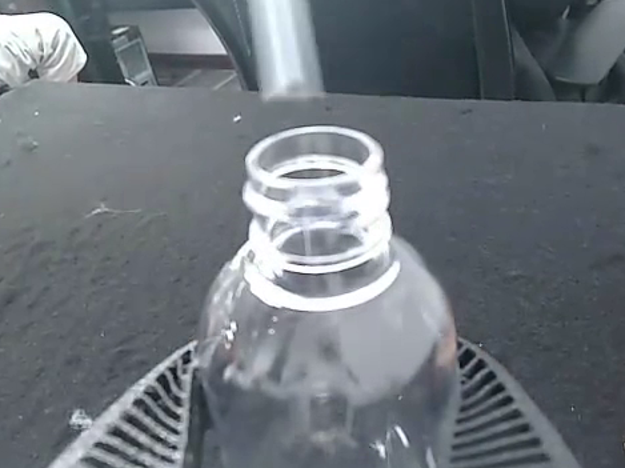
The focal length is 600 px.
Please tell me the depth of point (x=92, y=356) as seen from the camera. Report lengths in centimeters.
30.0 centimeters.

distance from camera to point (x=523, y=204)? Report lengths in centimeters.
32.9 centimeters.

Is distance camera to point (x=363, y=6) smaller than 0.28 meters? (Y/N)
N.

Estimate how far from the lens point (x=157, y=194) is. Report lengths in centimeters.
40.7 centimeters.

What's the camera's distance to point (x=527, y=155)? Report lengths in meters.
0.363 meters.

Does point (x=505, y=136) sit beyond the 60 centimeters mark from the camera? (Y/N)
N.

